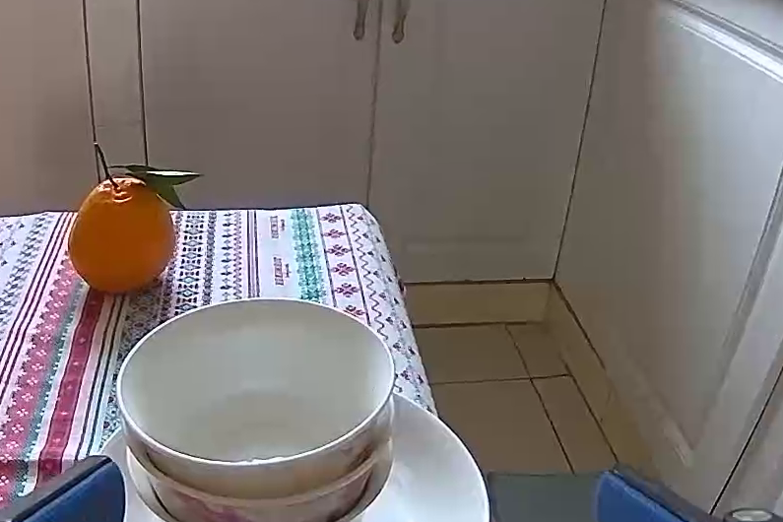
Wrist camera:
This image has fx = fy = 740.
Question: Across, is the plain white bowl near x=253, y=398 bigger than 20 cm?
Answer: no

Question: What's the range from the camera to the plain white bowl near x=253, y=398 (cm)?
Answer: 31.6 cm

